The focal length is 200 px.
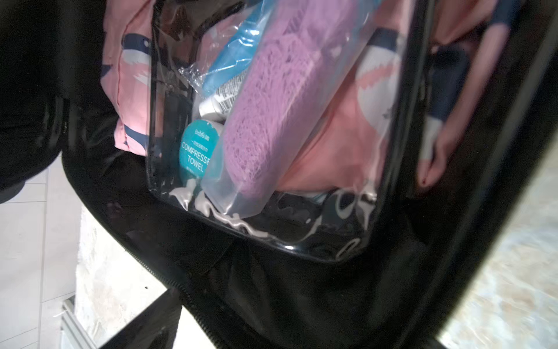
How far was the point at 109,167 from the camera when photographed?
213 millimetres

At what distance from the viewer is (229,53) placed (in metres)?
0.120

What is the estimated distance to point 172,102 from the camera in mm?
155

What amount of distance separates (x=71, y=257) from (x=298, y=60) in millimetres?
702

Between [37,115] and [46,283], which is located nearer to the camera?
[37,115]

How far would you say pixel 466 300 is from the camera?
5.16 inches

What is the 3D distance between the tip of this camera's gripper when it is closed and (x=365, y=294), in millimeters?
58

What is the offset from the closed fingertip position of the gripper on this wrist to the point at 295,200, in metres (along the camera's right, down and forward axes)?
(0.016, -0.043, 0.017)

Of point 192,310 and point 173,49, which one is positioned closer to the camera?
point 192,310

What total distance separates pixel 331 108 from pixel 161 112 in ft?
0.430

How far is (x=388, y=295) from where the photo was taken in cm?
9.7

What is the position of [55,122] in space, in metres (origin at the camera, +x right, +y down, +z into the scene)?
(-0.229, -0.066, 0.210)

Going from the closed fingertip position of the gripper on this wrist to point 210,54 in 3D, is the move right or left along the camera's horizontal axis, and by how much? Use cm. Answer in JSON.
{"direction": "left", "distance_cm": 3.9}

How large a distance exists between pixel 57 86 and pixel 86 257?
39.4 cm

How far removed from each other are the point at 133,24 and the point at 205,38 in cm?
7.4

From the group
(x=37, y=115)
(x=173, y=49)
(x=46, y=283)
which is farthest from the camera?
(x=46, y=283)

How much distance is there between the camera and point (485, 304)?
0.126m

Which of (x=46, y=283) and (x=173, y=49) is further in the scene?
(x=46, y=283)

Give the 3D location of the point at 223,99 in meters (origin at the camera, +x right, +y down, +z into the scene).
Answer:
(-0.029, -0.052, 0.125)

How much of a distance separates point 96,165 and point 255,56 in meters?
0.215

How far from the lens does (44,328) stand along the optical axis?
49.2 cm

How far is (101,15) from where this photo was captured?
0.193 metres

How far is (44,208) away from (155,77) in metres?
0.528

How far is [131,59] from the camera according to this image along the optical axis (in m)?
0.167

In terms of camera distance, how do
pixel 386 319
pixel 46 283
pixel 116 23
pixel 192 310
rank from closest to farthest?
pixel 386 319 < pixel 192 310 < pixel 116 23 < pixel 46 283

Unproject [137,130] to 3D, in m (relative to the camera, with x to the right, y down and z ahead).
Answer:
(-0.117, -0.047, 0.175)

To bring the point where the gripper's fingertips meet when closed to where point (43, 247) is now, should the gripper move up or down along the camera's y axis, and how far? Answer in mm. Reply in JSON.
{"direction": "down", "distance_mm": 79}
